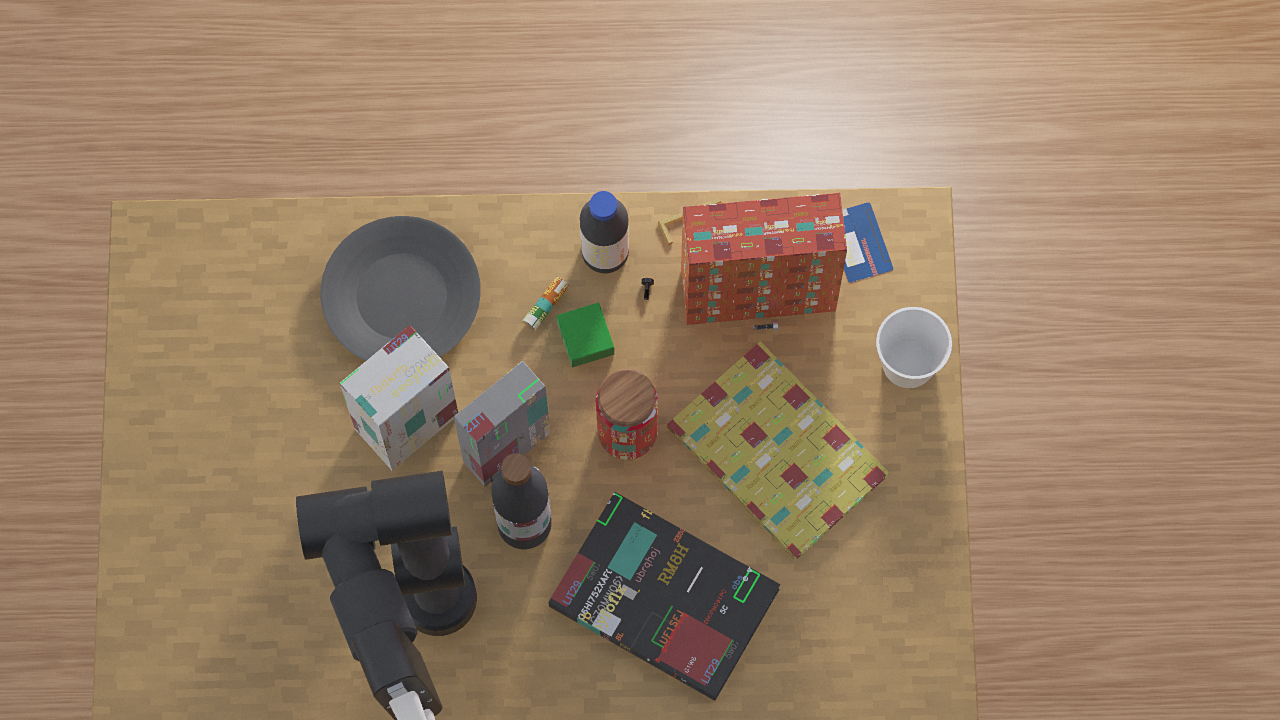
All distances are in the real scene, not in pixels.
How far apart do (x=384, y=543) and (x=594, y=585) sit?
0.443 metres

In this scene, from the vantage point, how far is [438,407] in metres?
3.329

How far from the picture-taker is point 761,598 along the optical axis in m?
3.322

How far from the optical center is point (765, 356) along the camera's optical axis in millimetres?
3416

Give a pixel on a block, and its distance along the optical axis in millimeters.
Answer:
(585, 334), 3410 millimeters

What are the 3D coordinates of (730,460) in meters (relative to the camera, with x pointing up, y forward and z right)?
(-0.111, 3.380, 0.100)

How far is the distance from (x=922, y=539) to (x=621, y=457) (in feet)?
1.128

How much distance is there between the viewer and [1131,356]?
168.05 inches

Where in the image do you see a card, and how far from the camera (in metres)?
(864, 244), 3.469 metres

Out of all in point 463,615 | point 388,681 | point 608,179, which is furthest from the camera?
point 608,179

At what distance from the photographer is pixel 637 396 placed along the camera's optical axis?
327.2cm

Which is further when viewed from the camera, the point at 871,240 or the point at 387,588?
the point at 871,240

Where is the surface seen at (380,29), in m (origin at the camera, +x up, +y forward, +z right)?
(0.478, 4.420, -0.375)

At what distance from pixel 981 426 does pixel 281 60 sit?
1.132m

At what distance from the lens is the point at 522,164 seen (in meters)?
4.357

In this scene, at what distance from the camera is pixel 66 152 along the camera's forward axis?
14.317 ft

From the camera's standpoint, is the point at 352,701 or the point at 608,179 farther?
the point at 608,179

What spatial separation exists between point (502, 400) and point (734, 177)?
119.7 centimetres

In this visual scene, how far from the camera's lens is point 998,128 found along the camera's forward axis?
437.1cm
